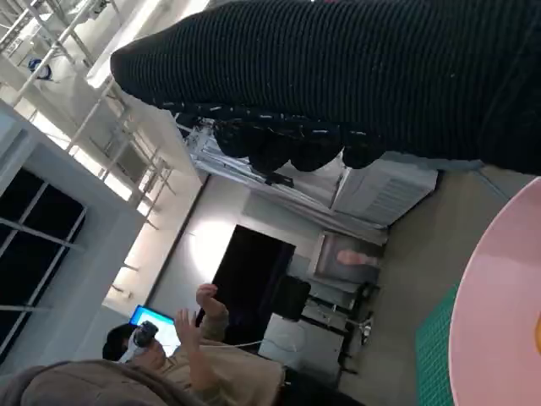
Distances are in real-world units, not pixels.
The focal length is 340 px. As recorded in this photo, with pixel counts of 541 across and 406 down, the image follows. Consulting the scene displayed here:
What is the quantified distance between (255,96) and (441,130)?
42mm

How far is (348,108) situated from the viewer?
75 millimetres

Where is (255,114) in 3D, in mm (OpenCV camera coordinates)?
(-3, -22, 85)

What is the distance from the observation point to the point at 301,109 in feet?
0.259

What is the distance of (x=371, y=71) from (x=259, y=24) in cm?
2.9

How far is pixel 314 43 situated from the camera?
2.95 inches

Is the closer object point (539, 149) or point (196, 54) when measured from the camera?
point (539, 149)

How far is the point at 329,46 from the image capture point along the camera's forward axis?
0.074 metres

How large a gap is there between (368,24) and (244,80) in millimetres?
30

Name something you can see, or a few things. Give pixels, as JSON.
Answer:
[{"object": "person", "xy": [170, 356]}]

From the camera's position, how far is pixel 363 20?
0.236ft

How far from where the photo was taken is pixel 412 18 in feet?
0.223

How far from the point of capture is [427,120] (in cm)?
6.9

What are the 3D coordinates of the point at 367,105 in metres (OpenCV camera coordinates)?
(0.021, -0.021, 0.073)

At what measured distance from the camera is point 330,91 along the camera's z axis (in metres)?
0.075
